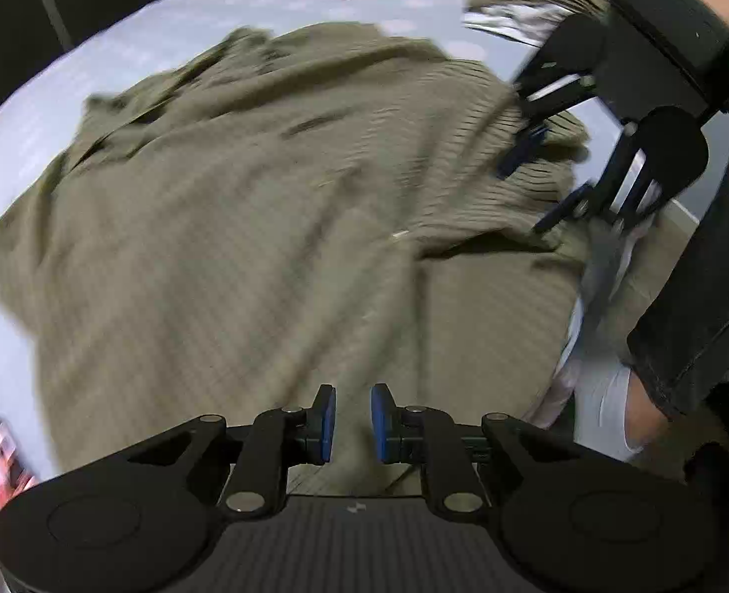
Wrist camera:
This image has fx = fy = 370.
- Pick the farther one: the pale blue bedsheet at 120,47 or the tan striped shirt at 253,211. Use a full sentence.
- For the pale blue bedsheet at 120,47 versus the tan striped shirt at 253,211, the deeper object is the pale blue bedsheet.
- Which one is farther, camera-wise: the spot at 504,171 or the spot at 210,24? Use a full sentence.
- Seen from the camera, of the spot at 504,171 and the spot at 210,24 the further one is the spot at 210,24.
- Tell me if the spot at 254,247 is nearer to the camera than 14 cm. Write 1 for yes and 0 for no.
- 0
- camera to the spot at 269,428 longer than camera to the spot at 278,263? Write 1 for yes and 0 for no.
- 0
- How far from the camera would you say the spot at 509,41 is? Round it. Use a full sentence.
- From the look of it, the spot at 509,41 is 41 cm from the camera.
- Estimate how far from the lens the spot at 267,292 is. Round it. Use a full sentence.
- The range from the camera to the spot at 267,292 is 25 cm.
